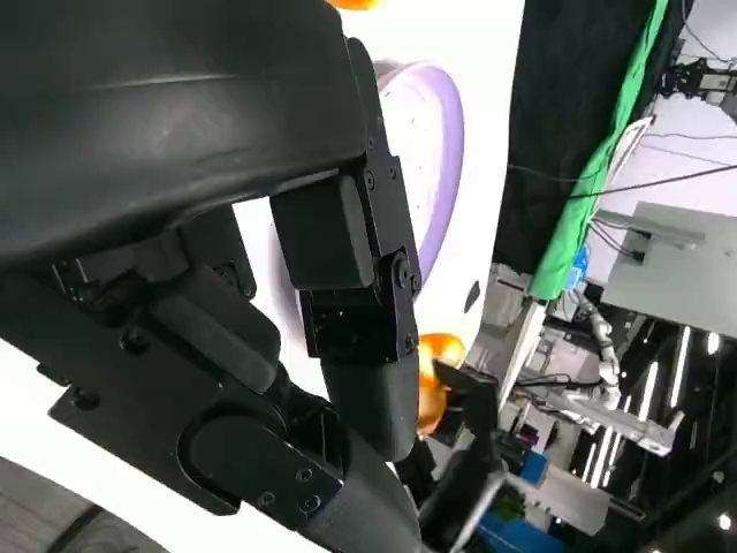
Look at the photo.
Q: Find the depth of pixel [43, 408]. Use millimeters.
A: 169 mm.
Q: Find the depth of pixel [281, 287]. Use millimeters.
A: 264 mm.
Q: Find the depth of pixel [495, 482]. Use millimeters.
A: 288 mm.
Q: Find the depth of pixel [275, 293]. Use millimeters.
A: 261 mm.
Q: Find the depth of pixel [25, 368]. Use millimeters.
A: 160 mm.
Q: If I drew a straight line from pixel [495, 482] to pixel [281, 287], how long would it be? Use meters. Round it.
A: 0.18 m.
